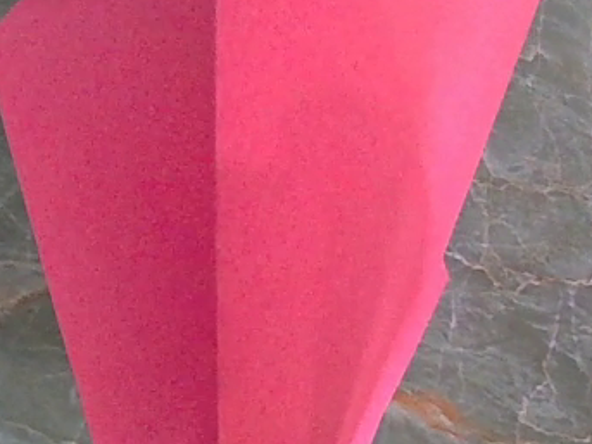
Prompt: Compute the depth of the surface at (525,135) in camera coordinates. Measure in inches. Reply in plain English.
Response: The z-distance from the camera to the surface at (525,135) is 6.1 in.

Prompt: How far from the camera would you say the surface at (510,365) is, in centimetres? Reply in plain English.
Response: Relative to the camera, the surface at (510,365) sits at a depth of 12.8 cm.

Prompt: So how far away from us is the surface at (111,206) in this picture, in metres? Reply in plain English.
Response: Relative to the camera, the surface at (111,206) sits at a depth of 0.120 m.

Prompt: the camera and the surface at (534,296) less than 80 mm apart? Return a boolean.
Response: false

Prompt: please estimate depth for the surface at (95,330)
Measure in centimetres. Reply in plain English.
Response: Along the camera's viewing axis, the surface at (95,330) is 11.0 cm out.

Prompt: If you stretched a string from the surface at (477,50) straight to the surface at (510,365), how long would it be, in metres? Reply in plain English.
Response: A straight line from the surface at (477,50) to the surface at (510,365) would be 0.069 m long.

